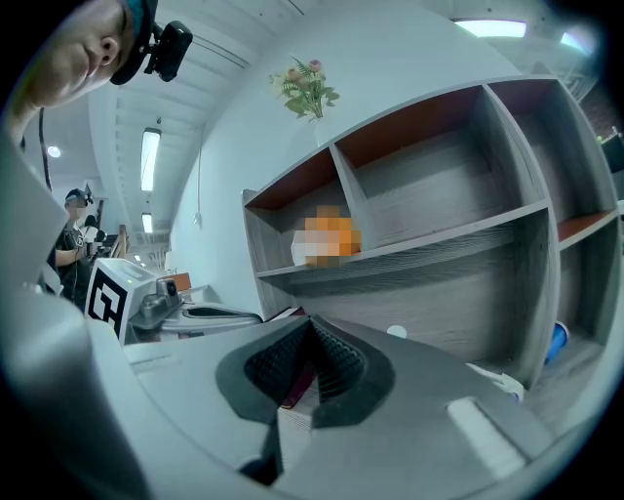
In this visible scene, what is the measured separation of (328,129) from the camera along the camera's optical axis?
1.000 feet

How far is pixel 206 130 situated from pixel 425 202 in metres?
2.063

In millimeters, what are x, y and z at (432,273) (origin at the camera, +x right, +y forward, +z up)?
(255, 261, -59)

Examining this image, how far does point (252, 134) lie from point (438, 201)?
83.8cm

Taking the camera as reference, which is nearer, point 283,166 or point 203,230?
point 283,166

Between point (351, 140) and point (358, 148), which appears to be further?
point (358, 148)

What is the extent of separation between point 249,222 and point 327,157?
11.19 inches

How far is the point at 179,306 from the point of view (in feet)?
0.442

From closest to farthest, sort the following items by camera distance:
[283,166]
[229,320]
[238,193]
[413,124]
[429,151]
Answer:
[229,320] → [413,124] → [429,151] → [283,166] → [238,193]

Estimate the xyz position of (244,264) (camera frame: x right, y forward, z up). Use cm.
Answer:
(-34.2, 69.3, -8.9)

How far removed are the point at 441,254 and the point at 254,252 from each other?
1.522 ft

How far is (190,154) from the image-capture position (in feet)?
4.980

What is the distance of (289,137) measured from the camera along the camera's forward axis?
47.5 cm

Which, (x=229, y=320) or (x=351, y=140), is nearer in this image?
(x=229, y=320)

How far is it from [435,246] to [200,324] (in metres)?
0.393

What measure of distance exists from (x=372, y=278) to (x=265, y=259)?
30.8cm

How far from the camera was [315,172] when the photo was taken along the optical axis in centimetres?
32.8

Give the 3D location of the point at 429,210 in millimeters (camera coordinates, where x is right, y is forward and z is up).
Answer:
(250, 262, 77)

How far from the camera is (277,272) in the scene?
1.132ft

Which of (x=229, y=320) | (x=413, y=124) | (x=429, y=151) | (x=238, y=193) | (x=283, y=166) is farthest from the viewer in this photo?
(x=238, y=193)

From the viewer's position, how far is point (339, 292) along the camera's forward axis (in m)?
0.391

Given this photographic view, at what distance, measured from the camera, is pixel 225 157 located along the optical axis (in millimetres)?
802

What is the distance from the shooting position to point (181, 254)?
5.935 feet
